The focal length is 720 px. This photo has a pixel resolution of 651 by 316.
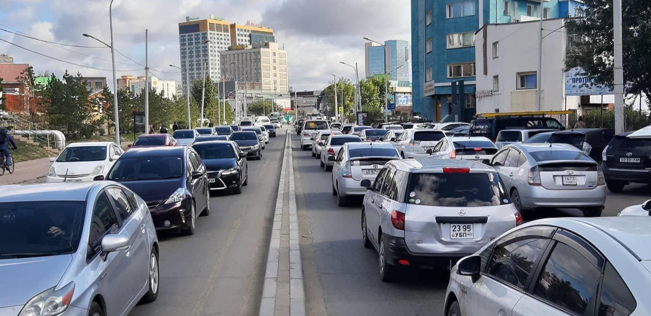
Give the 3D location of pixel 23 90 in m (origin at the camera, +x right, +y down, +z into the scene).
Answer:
(-24.82, -5.51, 59.05)

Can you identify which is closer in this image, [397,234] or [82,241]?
[82,241]

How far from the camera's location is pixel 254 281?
927cm

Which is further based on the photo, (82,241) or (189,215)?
(189,215)

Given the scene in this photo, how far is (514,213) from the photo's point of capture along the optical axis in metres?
8.42

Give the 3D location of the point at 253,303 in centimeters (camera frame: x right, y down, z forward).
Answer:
(-82, 166, 814)

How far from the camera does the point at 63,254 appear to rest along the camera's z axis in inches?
227

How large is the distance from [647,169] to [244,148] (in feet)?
73.7

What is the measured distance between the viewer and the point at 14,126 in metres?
51.7

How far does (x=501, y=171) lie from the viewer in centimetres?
1523

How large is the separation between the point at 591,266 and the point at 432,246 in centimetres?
464

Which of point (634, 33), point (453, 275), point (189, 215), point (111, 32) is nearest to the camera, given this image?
point (453, 275)

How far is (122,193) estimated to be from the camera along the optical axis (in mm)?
7930

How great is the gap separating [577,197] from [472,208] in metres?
5.87

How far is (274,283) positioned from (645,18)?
30.2 m

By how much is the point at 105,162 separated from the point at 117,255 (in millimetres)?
14072

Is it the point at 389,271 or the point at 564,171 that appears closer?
the point at 389,271

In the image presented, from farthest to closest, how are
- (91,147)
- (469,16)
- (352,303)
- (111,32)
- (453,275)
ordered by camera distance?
(469,16), (111,32), (91,147), (352,303), (453,275)

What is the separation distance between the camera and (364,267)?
9909mm

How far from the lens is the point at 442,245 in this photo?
827 cm

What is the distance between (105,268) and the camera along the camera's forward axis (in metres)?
6.08

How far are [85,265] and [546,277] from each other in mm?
3615

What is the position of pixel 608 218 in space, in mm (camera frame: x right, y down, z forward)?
(1758, 377, 4435)
